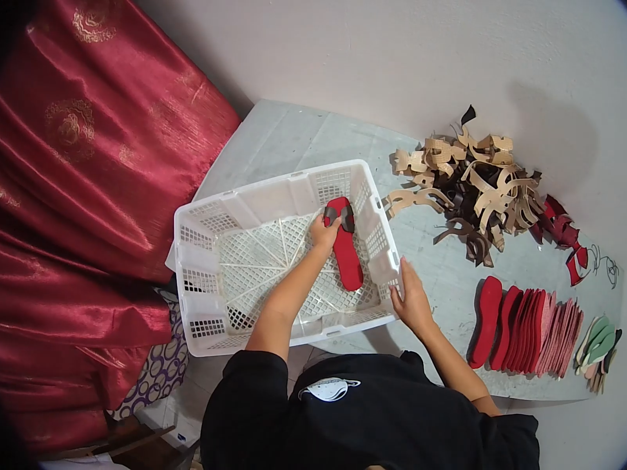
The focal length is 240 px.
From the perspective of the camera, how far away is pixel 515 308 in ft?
1.567

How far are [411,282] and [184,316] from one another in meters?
0.471

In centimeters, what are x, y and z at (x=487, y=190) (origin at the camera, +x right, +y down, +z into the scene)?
(43.0, -11.2, 48.0)

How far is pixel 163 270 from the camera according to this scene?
27.56 inches

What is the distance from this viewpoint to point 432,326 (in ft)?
1.202

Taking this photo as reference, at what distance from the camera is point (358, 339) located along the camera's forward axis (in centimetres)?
55.7

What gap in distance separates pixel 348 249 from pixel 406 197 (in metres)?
0.221

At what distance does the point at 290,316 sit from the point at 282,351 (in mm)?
83

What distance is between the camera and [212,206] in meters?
0.546

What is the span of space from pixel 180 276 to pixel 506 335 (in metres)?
0.851

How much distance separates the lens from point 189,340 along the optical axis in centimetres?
43.8

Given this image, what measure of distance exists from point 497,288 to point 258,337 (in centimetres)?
61.2

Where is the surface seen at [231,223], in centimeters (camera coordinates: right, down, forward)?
(-22.8, -3.2, 64.1)

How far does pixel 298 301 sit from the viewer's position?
42.3 cm

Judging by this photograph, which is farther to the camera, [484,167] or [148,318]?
[148,318]

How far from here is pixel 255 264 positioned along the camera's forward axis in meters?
0.632

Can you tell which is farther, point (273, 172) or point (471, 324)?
point (273, 172)

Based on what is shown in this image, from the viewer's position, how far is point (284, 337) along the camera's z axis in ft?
1.128

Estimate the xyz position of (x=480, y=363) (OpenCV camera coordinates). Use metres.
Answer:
(0.453, 0.359, 0.478)

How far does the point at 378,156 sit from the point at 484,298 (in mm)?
515
